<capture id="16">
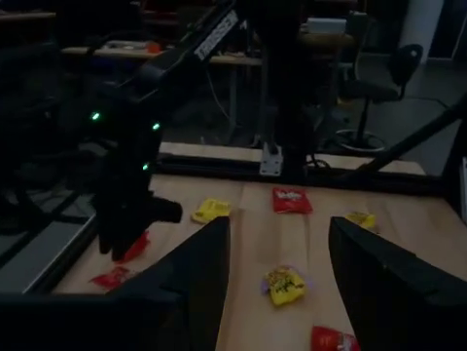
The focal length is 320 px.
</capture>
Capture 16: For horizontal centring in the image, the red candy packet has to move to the right.
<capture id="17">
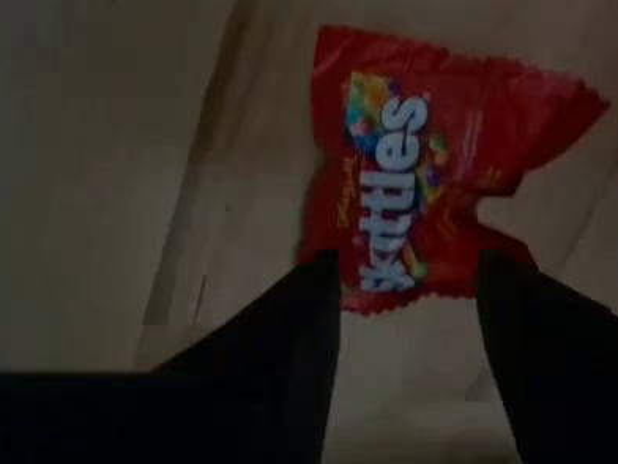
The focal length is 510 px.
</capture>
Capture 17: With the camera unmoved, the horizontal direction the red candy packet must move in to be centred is left.
